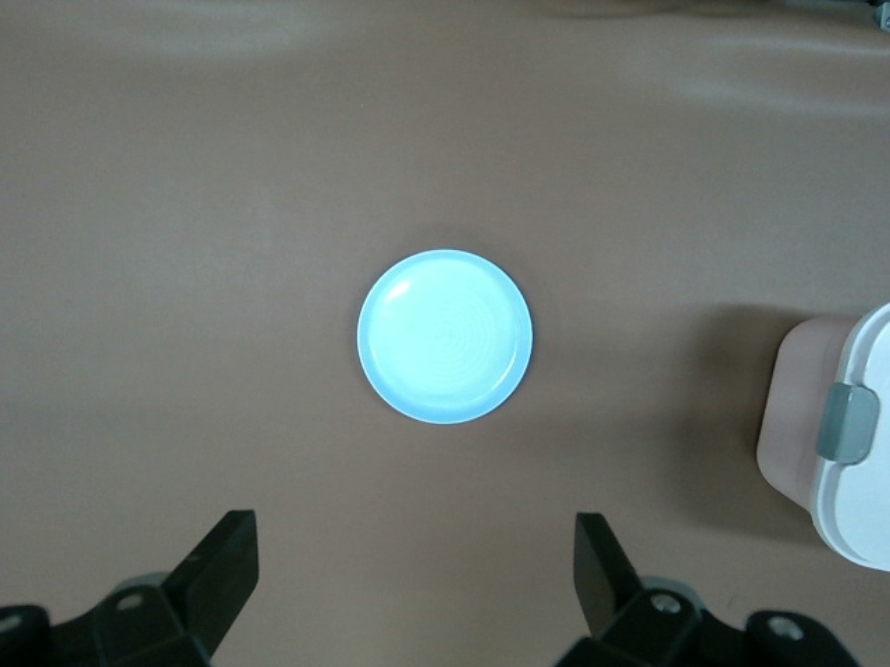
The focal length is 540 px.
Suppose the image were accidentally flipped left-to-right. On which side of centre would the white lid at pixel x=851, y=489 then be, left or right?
left
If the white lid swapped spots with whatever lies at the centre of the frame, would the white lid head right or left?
left
